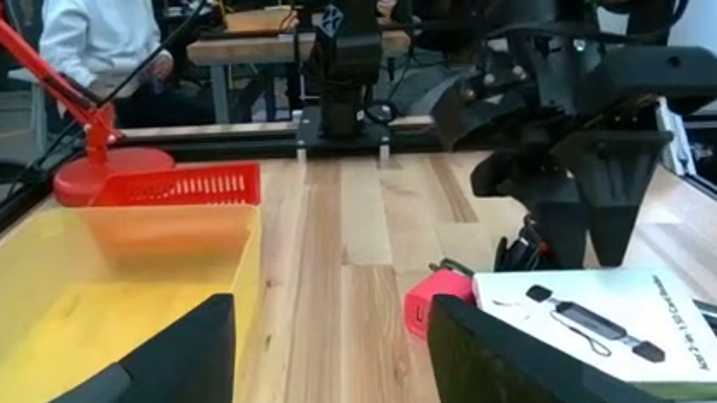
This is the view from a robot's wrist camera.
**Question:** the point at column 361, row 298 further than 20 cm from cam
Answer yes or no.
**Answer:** Yes

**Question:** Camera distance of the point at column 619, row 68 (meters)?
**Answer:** 0.306 m

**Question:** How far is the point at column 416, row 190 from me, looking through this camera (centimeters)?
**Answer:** 63.4 cm

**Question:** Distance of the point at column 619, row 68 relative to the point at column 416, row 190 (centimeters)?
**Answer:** 33.9 cm

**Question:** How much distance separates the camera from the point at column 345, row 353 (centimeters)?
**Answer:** 36.9 cm

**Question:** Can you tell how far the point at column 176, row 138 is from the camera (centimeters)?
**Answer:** 80.5 cm

